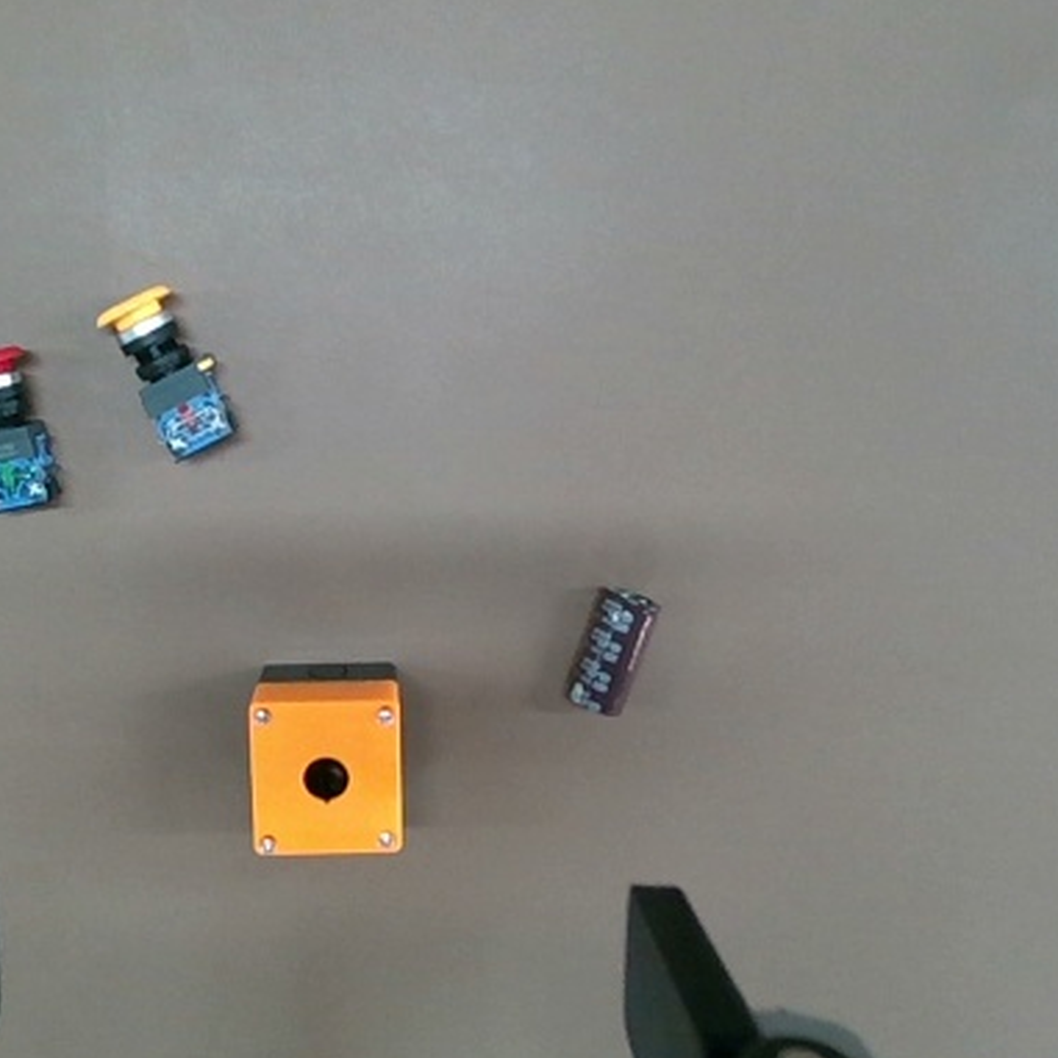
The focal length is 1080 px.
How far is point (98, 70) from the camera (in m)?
0.518
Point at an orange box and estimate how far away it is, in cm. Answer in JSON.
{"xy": [326, 759], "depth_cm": 52.1}
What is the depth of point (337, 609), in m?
0.565
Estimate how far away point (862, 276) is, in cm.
54.1
